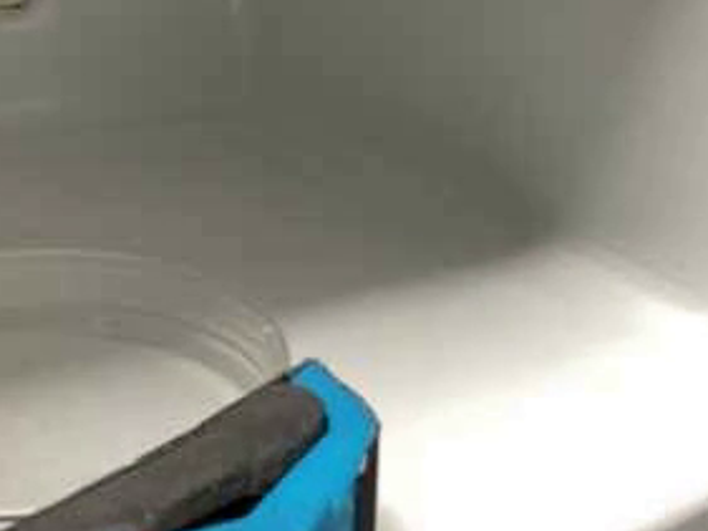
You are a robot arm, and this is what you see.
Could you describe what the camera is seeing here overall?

The view is of a smooth, pale surface that curves up into walls, with bright light on the right and a broad shadow across the back. A clear, round-edged object is partly visible at the left, and a blue and dark grey gripper finger reaches in from the bottom. The picture is rather blurry and nothing else is easy to make out.

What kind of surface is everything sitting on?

A smooth, plain white or pale grey surface

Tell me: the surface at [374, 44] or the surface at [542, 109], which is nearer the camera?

surface at [542, 109]

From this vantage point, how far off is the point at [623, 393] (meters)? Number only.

0.212

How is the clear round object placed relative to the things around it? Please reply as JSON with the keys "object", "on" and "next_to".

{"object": "clear round object", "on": "pale smooth surface", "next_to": "blue and dark grey gripper finger"}

